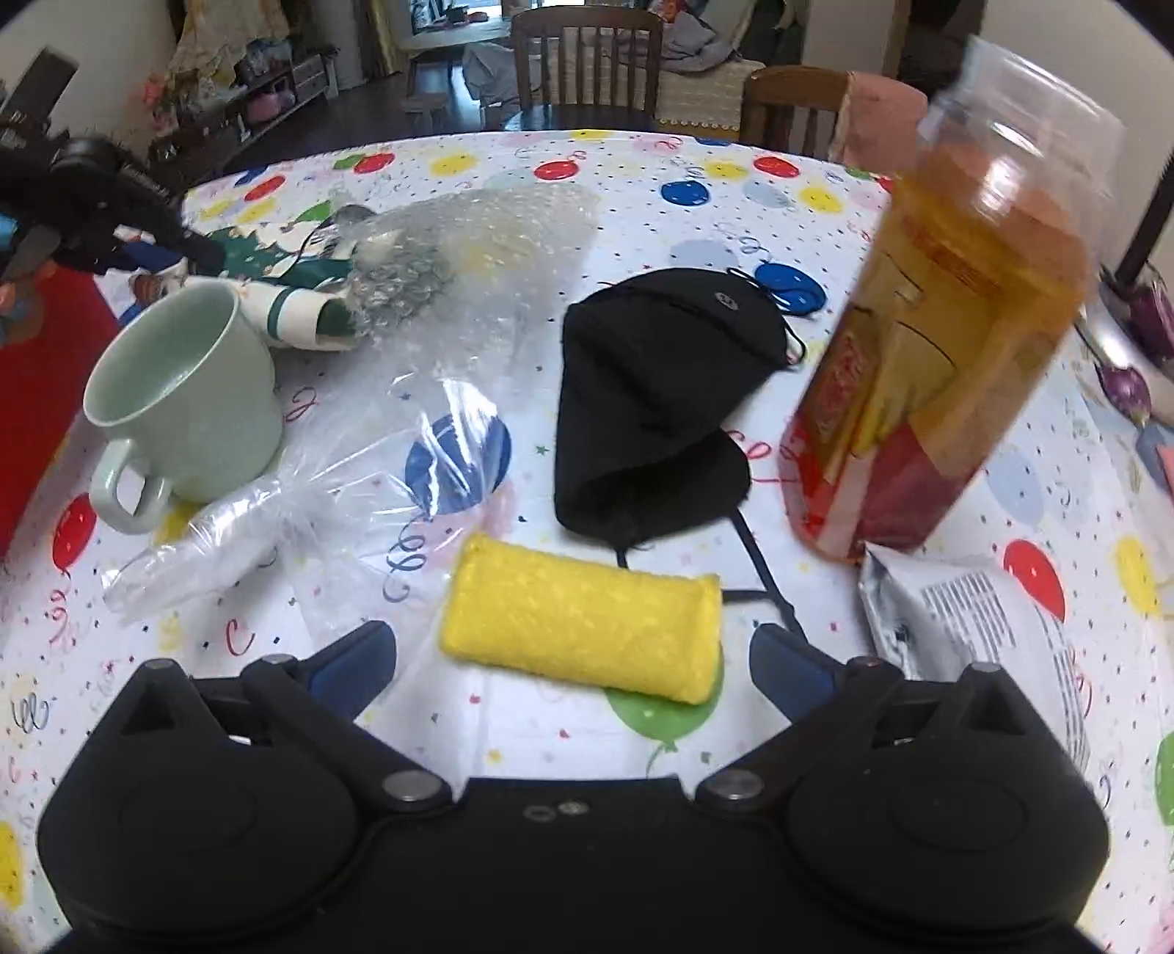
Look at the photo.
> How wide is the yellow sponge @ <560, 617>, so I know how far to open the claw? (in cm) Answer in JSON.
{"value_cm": 3.8}
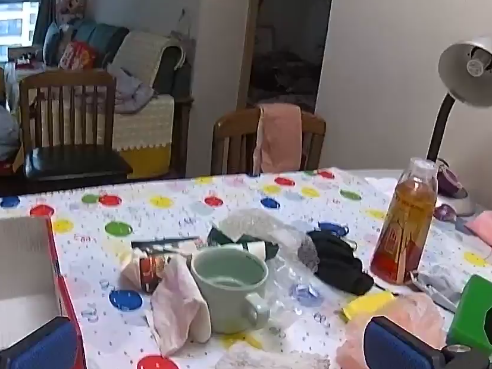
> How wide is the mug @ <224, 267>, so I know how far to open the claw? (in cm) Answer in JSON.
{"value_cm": 6.6}
